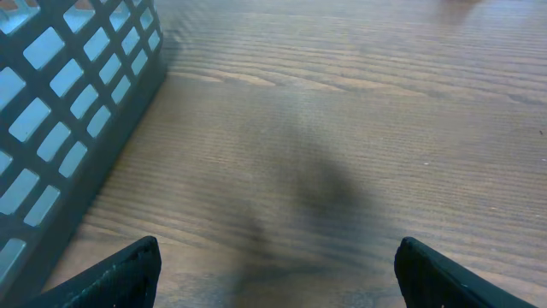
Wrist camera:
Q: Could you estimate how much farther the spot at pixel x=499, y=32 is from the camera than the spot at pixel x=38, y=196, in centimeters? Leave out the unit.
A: 16.0
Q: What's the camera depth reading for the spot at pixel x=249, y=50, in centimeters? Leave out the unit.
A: 33.2
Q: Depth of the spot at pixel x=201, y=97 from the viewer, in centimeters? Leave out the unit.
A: 29.3
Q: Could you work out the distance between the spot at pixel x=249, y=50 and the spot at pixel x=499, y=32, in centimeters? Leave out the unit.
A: 30.3
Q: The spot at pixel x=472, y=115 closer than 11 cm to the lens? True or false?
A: false
